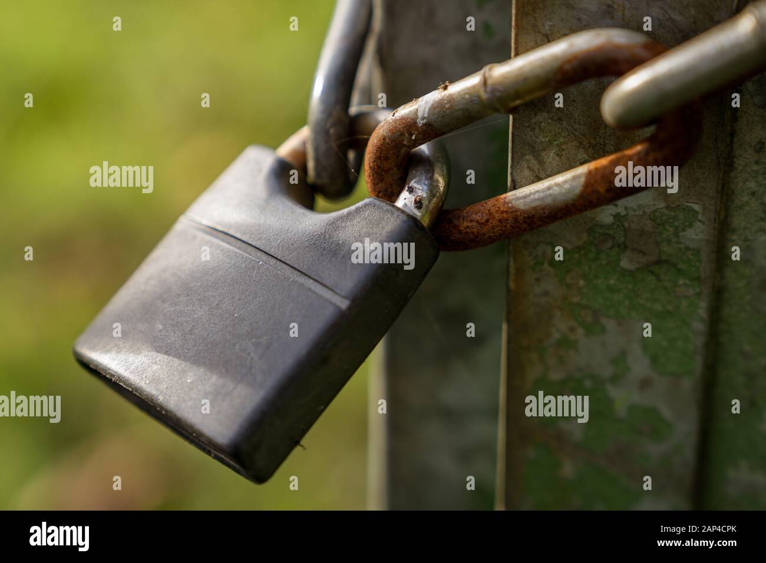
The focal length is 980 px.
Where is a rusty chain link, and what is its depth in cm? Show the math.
Location: (507, 97)
Opposite edges: (367, 182), (696, 109)
Apparent size = sqrt((696 - 367)**2 + (182 - 109)**2) = 337 px
True size ~ 5.5 cm
Distance from the camera = focal length * true size / apparent size = 980 * 5.5 / 337 = 16.0 cm
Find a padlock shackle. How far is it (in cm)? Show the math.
Location: (419, 164)
Opposite edges: (299, 129), (448, 187)
Apparent size = sqrt((448 - 299)**2 + (187 - 129)**2) = 160 px
True size ~ 2.9 cm
Distance from the camera = focal length * true size / apparent size = 980 * 2.9 / 160 = 17.8 cm
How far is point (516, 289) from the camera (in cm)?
18.7
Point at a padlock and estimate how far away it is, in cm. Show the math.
Location: (264, 305)
Opposite edges: (135, 403), (445, 164)
Apparent size = sqrt((445 - 135)**2 + (403 - 164)**2) = 391 px
True size ~ 7.2 cm
Distance from the camera = focal length * true size / apparent size = 980 * 7.2 / 391 = 18.0 cm
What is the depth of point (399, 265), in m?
0.174
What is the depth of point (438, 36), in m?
0.196
